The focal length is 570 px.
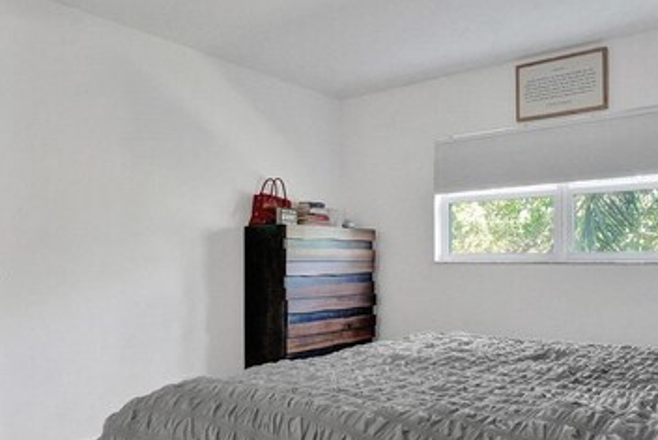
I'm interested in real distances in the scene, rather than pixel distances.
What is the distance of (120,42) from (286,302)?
1892 millimetres

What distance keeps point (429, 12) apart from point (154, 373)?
2.73 metres

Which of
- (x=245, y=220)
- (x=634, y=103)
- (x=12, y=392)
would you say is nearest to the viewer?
(x=12, y=392)

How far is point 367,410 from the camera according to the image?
1.33 metres

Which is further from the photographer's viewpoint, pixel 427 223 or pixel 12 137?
pixel 427 223

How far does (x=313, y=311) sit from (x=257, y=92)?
1.68 metres

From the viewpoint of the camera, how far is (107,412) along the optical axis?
3.33 m

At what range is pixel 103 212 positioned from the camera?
3441 mm

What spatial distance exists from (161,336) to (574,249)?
9.18 ft

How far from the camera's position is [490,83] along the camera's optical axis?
412 cm

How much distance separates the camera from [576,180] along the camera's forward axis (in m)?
3.72

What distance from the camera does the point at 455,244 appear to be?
4.38m

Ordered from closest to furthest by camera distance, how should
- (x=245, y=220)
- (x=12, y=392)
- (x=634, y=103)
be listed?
(x=12, y=392) → (x=634, y=103) → (x=245, y=220)

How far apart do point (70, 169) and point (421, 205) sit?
2469mm

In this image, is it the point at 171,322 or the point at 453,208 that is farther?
the point at 453,208

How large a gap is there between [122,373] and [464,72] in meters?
3.13

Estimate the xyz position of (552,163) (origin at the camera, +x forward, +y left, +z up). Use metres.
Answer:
(3.82, -1.51, 0.37)

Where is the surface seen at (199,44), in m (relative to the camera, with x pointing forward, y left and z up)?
(3.89, 0.83, 1.13)

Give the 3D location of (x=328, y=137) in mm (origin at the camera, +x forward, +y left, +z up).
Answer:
(4934, -5, 680)

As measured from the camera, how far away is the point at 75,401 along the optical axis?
3.20 m

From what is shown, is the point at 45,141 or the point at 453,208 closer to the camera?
the point at 45,141

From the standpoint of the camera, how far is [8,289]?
9.89 ft

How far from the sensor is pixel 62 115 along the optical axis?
3.31m
